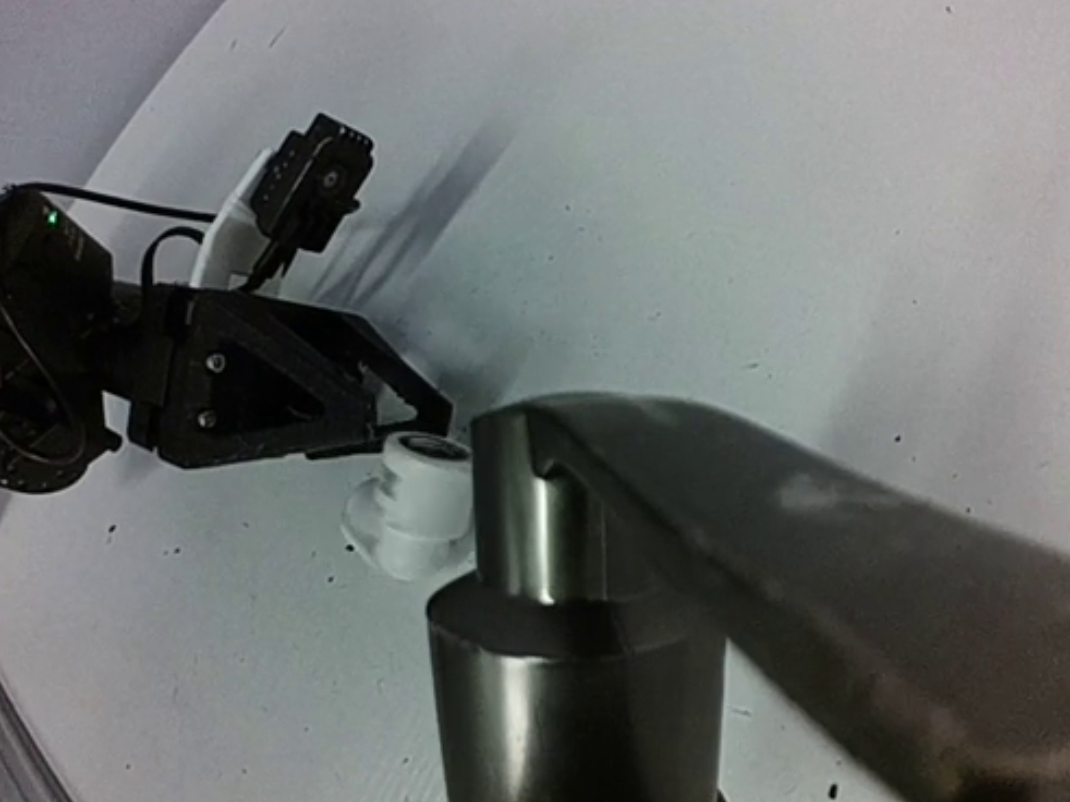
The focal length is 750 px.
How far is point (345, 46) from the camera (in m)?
0.472
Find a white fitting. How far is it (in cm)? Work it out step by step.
Position in the image: (406, 521)
Edge pixels: (407, 434), (407, 580)
Size in pixels = 580 - 434 = 146 px
Physical size ≈ 5.7 cm
Distance from the camera = focal length · physical size / size in pixels = 750 · 5.7 / 146 = 29.3 cm
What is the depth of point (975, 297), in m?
0.263
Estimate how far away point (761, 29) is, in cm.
34.7
